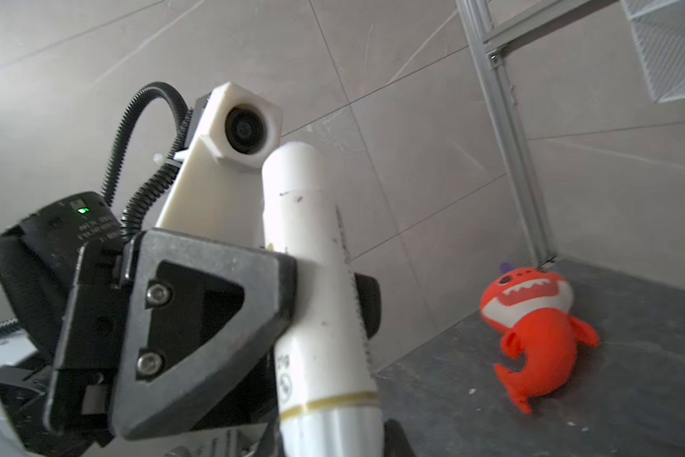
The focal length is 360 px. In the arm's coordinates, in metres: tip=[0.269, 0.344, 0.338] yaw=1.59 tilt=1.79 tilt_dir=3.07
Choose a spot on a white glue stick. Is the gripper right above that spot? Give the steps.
White glue stick: pixel (329, 407)
Where the gripper would land: (333, 435)
Offset right in the picture ≈ 0.005 m
Offset up in the picture ≈ -0.010 m, after correcting for the viewing angle (in raw pixels, the point is above the landing spot)
Picture right, in the arm's axes = (cos(yaw), sin(yaw)) = (cos(1.59), sin(1.59)) = (-0.019, 1.000)
Picture up, in the arm's axes = (-sin(yaw), cos(yaw)) = (-1.000, -0.019)
Move = offset right × picture right + offset up × picture up = 0.005 × (-0.019, 1.000) + (-0.010) × (-1.000, -0.019) = (0.010, 0.005) m
Goal = tip + move = (0.269, 0.344) + (0.010, 0.005) = (0.279, 0.349) m
Distance to move = √(0.010² + 0.005²) = 0.011 m
Lined up (within 0.02 m)? 0.011 < 0.02, so yes
